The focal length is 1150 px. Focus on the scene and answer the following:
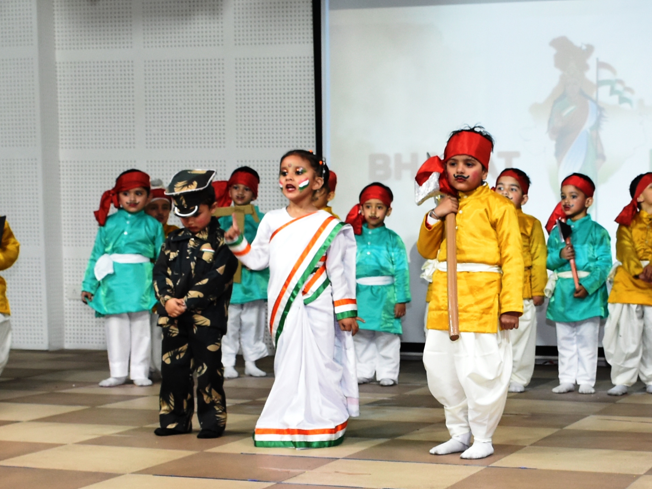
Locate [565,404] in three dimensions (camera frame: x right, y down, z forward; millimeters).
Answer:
(1339, 898, 6315)

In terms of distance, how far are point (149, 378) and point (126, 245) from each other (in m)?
0.89

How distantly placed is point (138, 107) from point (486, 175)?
518 centimetres

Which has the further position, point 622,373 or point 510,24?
point 510,24

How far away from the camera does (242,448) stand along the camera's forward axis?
502 cm

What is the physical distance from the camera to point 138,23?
928cm

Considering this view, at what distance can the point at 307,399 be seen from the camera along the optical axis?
16.3 ft

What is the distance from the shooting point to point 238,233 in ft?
16.7

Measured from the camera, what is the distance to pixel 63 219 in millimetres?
9690

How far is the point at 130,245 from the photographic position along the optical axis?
7267 mm

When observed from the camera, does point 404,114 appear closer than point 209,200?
No

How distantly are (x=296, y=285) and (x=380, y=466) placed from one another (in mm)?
884

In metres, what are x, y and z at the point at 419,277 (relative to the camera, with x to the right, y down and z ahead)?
(0.72, 0.25, 8.71)

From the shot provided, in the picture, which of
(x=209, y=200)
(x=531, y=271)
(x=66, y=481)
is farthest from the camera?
(x=531, y=271)

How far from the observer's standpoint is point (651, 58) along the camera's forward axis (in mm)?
7901

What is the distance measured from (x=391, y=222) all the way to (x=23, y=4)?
3.45m

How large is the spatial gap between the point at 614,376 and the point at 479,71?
103 inches

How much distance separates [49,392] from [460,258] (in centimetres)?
335

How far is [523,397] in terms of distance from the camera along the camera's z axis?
6.63 m

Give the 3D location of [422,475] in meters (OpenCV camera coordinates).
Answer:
(0.37, 0.88, 4.33)

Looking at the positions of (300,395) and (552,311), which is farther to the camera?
(552,311)

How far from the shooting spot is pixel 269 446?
5.03m

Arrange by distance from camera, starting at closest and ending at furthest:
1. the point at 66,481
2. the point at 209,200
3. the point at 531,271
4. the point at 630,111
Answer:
the point at 66,481, the point at 209,200, the point at 531,271, the point at 630,111
